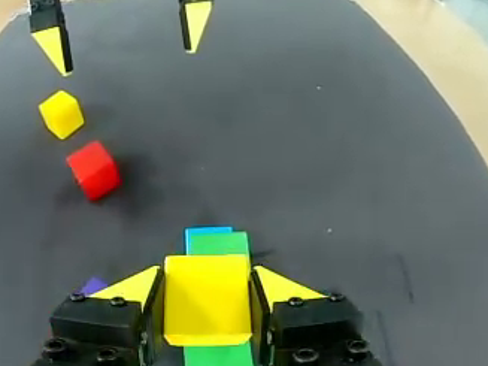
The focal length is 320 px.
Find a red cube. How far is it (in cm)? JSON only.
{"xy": [94, 168], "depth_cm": 22.4}
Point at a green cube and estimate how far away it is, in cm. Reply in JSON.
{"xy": [211, 365], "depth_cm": 11.8}
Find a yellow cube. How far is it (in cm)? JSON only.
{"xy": [61, 111], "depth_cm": 26.8}
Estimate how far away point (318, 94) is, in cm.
33.0
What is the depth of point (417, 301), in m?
0.185
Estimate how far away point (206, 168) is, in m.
0.263
